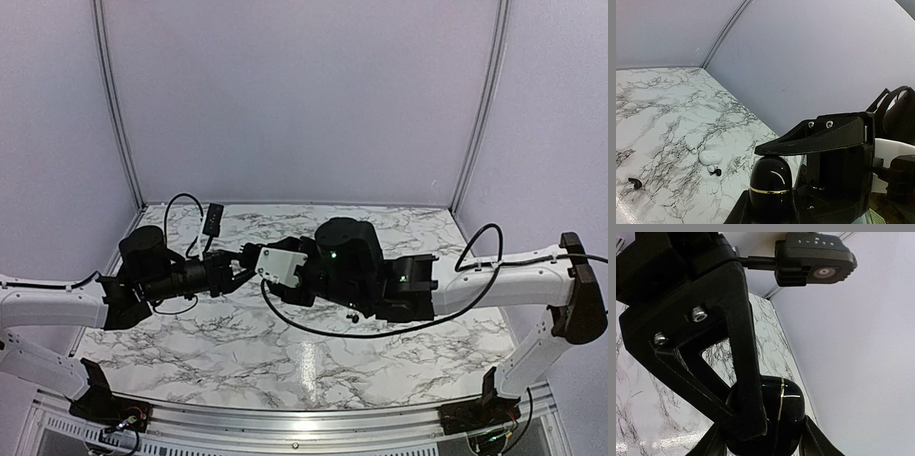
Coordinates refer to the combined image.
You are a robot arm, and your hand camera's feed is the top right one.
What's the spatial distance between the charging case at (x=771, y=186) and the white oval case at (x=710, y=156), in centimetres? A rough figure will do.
34 cm
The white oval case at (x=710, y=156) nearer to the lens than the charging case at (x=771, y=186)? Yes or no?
no
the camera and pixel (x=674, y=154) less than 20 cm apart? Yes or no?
no
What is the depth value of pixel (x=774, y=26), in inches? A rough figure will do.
27 in
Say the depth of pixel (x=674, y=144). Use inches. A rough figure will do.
14 in
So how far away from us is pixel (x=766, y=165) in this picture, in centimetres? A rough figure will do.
8 cm
